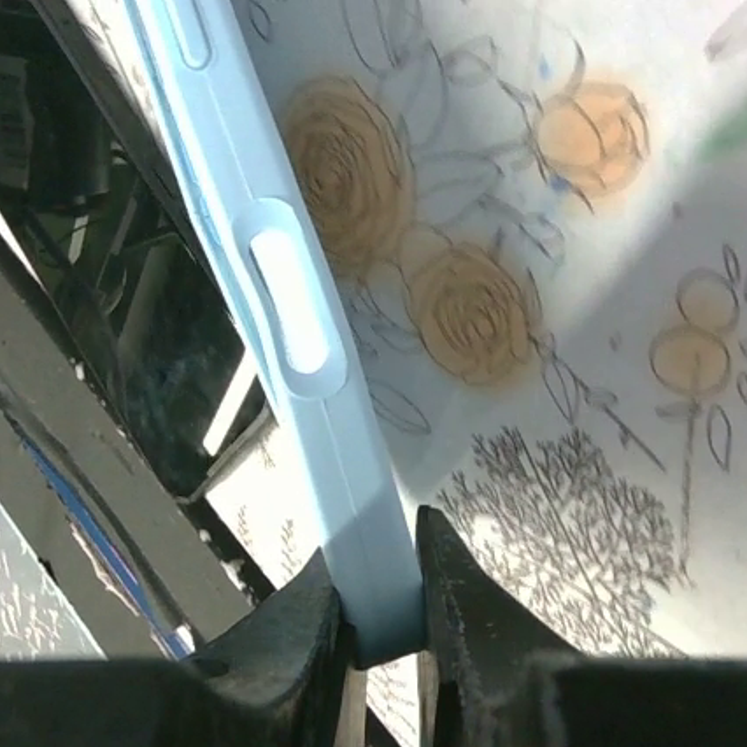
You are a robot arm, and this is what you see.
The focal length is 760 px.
In the left-right direction, the light blue case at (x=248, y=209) is displaced from the claw by 1.9 cm to the left.
